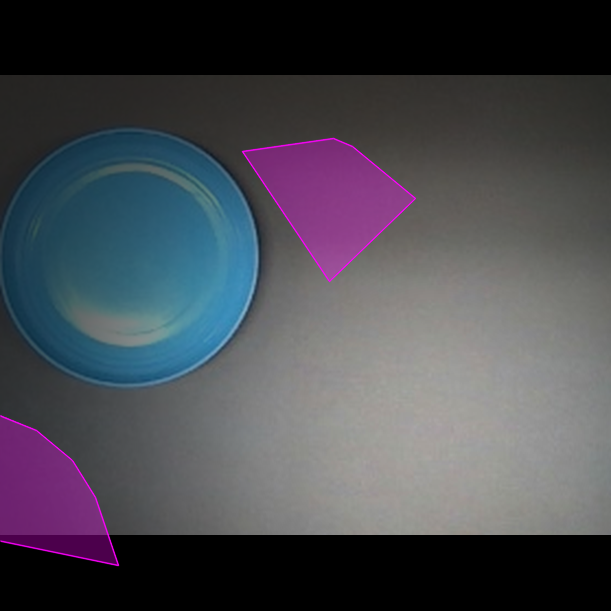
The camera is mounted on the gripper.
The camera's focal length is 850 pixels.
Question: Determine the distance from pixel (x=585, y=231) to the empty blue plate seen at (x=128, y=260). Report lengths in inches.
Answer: 14.2 in

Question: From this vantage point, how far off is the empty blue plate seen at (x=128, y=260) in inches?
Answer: 25.4 in

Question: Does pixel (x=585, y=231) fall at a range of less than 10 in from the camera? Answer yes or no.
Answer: No

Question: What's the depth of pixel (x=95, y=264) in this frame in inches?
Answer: 25.2 in

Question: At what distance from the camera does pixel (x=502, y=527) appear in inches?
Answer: 26.4 in

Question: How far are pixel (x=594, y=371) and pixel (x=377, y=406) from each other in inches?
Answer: 6.7 in

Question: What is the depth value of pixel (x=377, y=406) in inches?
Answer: 26.2 in

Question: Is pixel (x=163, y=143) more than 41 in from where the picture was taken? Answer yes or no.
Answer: No

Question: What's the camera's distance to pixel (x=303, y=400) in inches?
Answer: 25.9 in

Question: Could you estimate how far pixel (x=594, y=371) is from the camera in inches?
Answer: 27.1 in

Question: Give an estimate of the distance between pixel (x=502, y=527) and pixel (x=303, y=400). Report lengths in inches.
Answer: 7.1 in

